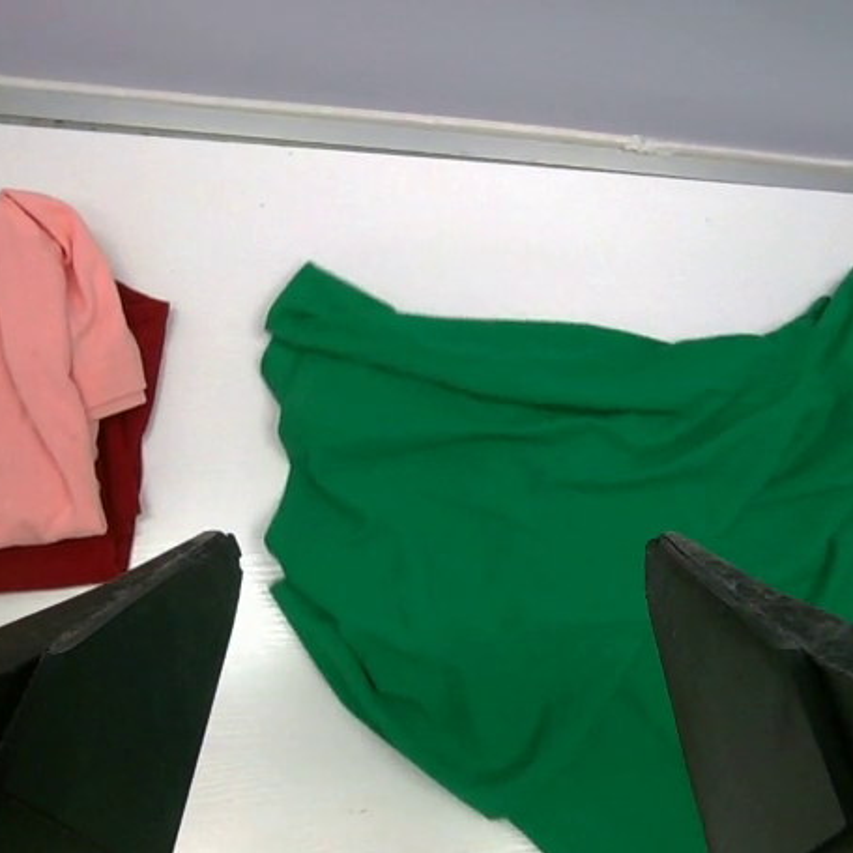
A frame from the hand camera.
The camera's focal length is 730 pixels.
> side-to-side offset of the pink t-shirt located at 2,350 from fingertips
Roughly 26.0 centimetres to the left for the pink t-shirt located at 2,350.
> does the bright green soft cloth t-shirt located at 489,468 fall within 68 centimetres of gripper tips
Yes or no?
yes
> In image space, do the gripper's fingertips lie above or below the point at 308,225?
The gripper's fingertips appear below the point at 308,225 in the image.
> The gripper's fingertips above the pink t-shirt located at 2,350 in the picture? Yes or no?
No.
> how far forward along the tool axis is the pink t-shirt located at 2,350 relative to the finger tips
22.8 centimetres ahead.
